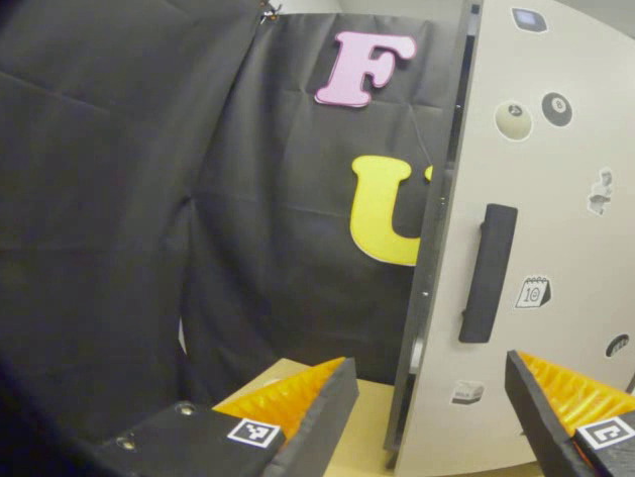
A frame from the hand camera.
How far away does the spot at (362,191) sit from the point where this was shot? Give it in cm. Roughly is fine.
88
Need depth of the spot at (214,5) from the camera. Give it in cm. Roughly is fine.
83
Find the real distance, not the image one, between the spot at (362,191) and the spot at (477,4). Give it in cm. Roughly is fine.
62
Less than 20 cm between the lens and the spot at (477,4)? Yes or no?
No
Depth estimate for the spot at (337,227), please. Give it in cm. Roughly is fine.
91
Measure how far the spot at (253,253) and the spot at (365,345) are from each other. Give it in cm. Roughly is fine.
45
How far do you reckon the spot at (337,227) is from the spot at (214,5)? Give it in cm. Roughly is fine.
100
